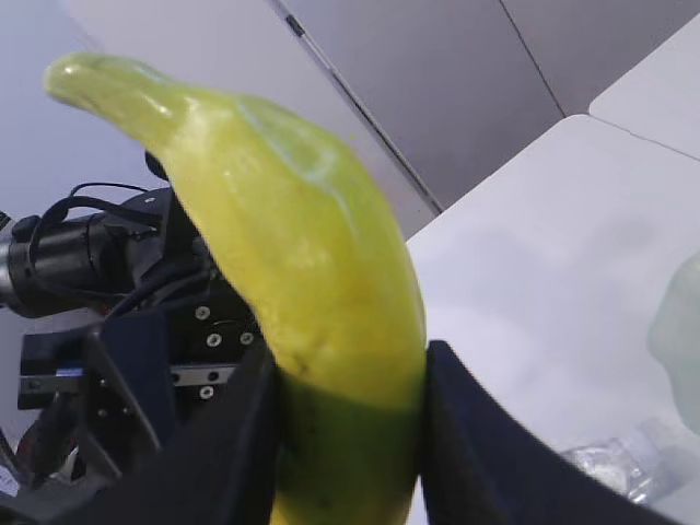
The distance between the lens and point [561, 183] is 704 millimeters.
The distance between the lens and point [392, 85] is 1187 millimeters.
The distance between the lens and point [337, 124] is 1163 millimeters.
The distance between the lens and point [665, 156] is 624 millimeters.
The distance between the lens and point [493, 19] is 1207 millimeters.
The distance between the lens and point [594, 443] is 420 millimeters.
